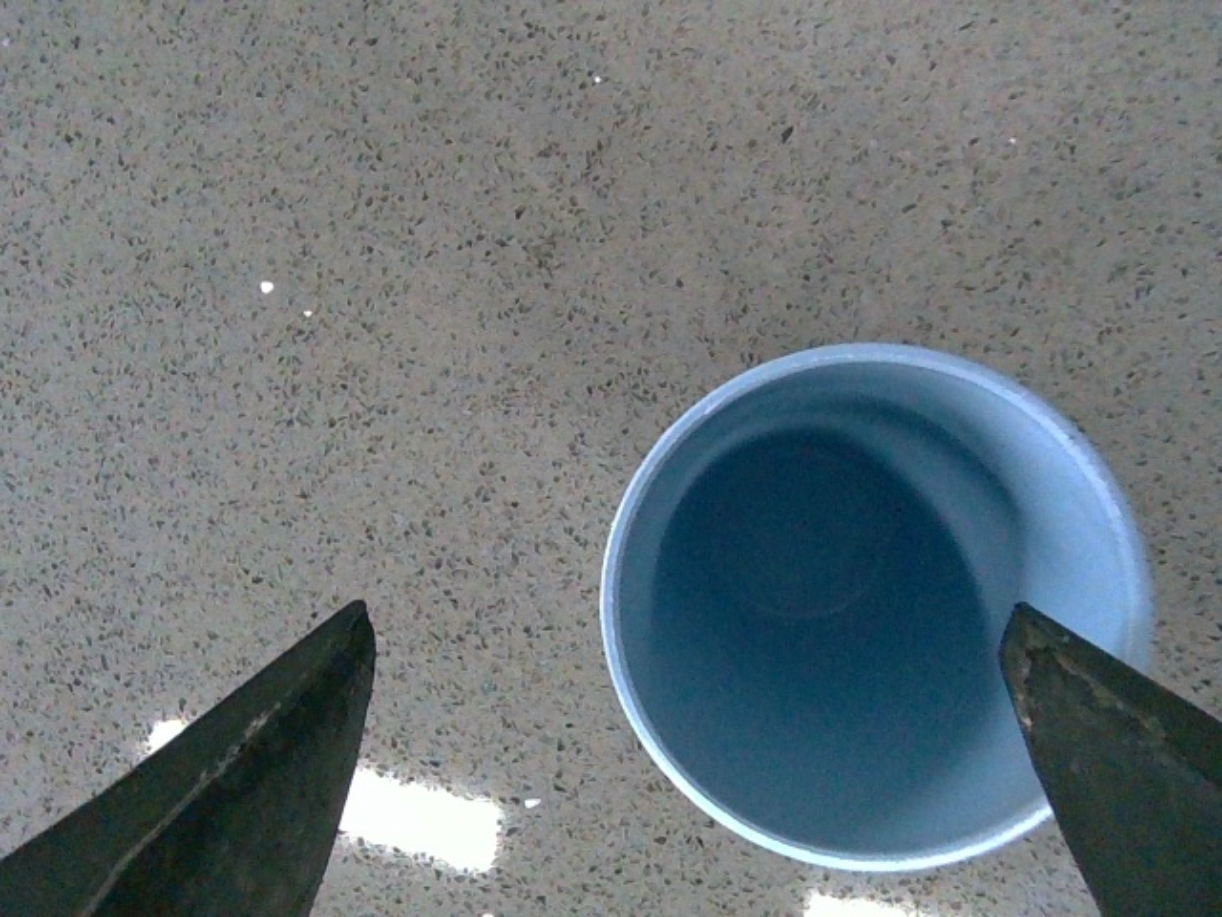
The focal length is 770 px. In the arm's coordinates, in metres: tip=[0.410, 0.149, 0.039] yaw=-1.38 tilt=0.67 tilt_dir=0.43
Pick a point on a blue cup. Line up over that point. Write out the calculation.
Blue cup: pixel (833, 533)
Spot straight below the gripper: (710, 595)
Error right in the picture ≈ 0.034 m
Error up in the picture ≈ 0.018 m
Picture right, in the arm's axes = (cos(yaw), sin(yaw)) = (cos(-1.38), sin(-1.38)) = (0.190, -0.982)
Picture up, in the arm's axes = (-sin(yaw), cos(yaw)) = (0.982, 0.190)
Move = error right × picture right + error up × picture up = 0.034 × (0.190, -0.982) + 0.018 × (0.982, 0.190) = (0.024, -0.030) m
New position = tip + move = (0.410, 0.149) + (0.024, -0.030) = (0.434, 0.119) m
Distance to move = √(0.024² + (-0.030)²) = 0.038 m
Lined up before moving (within 0.02 m)? 0.038 ≥ 0.02, so no
